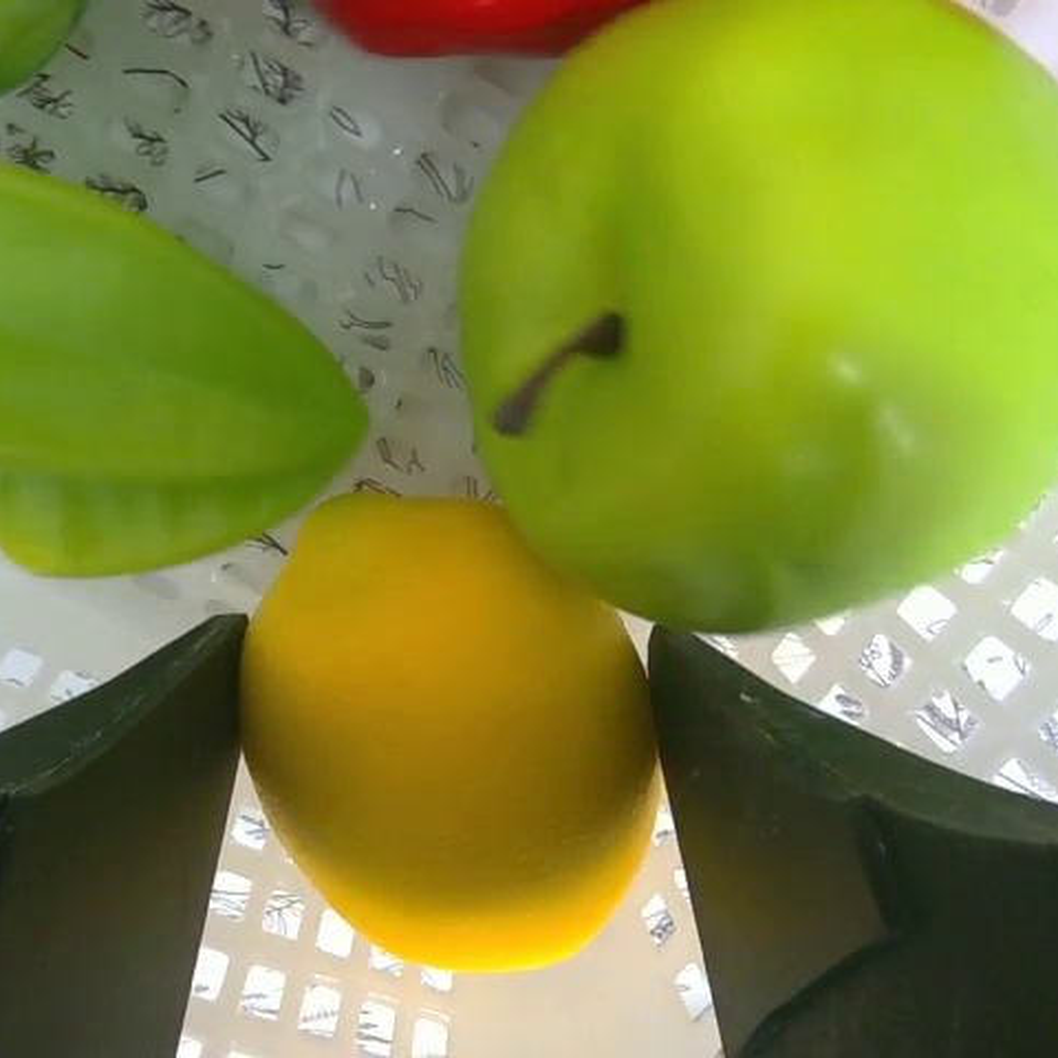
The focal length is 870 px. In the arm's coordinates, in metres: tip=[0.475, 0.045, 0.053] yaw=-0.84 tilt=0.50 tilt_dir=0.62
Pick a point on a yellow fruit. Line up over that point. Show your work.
Yellow fruit: pixel (446, 706)
Spot straight below the gripper: (448, 641)
Offset right in the picture ≈ -0.001 m
Offset up in the picture ≈ 0.006 m (measured parallel to the ground, though from here the point appears below the landing spot)
Picture right, in the arm's axes = (cos(yaw), sin(yaw)) = (cos(-0.84), sin(-0.84)) = (0.667, -0.745)
Picture up, in the arm's axes = (-sin(yaw), cos(yaw)) = (0.745, 0.667)
Move = offset right × picture right + offset up × picture up = -0.001 × (0.667, -0.745) + 0.006 × (0.745, 0.667) = (0.004, 0.005) m
Target = tip + move = (0.475, 0.045) + (0.004, 0.005) = (0.479, 0.050) m
Distance to move = √(0.004² + 0.005²) = 0.006 m
Lined up before the move (within 0.02 m)? 0.006 < 0.02, so yes
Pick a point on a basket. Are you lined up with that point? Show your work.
Basket: pixel (320, 166)
Spot straight below the gripper: (448, 641)
Offset right in the picture ≈ -0.020 m
Offset up in the picture ≈ 0.077 m
Picture right, in the arm's axes = (cos(yaw), sin(yaw)) = (cos(-0.84), sin(-0.84)) = (0.667, -0.745)
Picture up, in the arm's axes = (-sin(yaw), cos(yaw)) = (0.745, 0.667)
Move = offset right × picture right + offset up × picture up = -0.020 × (0.667, -0.745) + 0.077 × (0.745, 0.667) = (0.044, 0.066) m
Target = tip + move = (0.475, 0.045) + (0.044, 0.066) = (0.519, 0.111) m
Distance to move = √(0.044² + 0.066²) = 0.079 m
Lined up (within 0.02 m)? 0.079 ≥ 0.02, so no
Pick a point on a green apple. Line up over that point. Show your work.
Green apple: pixel (794, 270)
Spot straight below the gripper: (448, 641)
Offset right in the picture ≈ 0.030 m
Offset up in the picture ≈ 0.066 m
Picture right, in the arm's axes = (cos(yaw), sin(yaw)) = (cos(-0.84), sin(-0.84)) = (0.667, -0.745)
Picture up, in the arm's axes = (-sin(yaw), cos(yaw)) = (0.745, 0.667)
Move = offset right × picture right + offset up × picture up = 0.030 × (0.667, -0.745) + 0.066 × (0.745, 0.667) = (0.069, 0.022) m
Target = tip + move = (0.475, 0.045) + (0.069, 0.022) = (0.544, 0.067) m
Distance to move = √(0.069² + 0.022²) = 0.072 m
Lined up before the move (within 0.02 m)? 0.072 ≥ 0.02, so no
